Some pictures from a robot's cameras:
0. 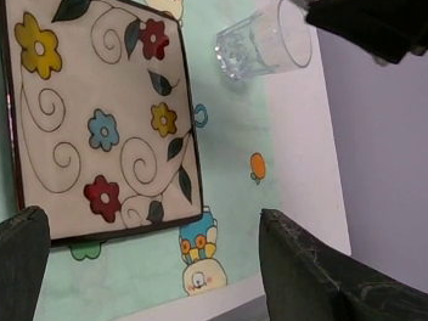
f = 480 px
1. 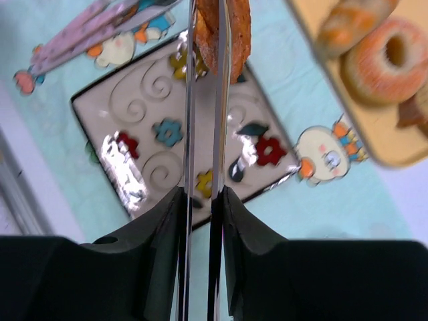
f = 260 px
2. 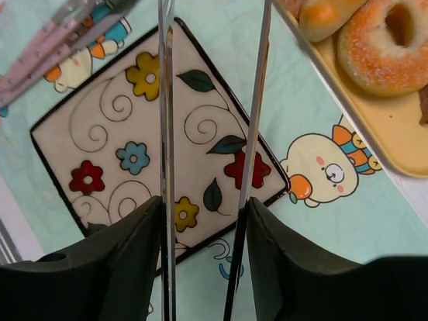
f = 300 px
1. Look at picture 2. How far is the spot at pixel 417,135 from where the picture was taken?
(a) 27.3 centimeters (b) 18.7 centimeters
(a) 27.3 centimeters
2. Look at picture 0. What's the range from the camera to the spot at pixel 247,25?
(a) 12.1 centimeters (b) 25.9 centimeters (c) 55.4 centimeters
(c) 55.4 centimeters
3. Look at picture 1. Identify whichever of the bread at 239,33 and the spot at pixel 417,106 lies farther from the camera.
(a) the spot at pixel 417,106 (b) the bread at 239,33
(a) the spot at pixel 417,106
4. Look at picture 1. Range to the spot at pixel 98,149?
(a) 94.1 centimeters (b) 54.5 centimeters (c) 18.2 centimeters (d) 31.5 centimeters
(d) 31.5 centimeters
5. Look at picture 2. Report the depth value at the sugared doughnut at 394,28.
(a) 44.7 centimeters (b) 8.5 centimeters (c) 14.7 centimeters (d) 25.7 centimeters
(d) 25.7 centimeters
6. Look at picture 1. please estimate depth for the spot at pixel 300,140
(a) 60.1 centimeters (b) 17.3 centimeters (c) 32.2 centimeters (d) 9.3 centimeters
(c) 32.2 centimeters
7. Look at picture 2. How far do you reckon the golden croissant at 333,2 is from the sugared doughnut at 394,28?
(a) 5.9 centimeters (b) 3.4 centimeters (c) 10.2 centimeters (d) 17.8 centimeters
(a) 5.9 centimeters
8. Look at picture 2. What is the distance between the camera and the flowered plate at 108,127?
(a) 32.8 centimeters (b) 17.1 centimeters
(a) 32.8 centimeters
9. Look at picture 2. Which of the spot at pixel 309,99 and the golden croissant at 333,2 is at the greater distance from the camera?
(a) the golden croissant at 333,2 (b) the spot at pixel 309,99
(b) the spot at pixel 309,99
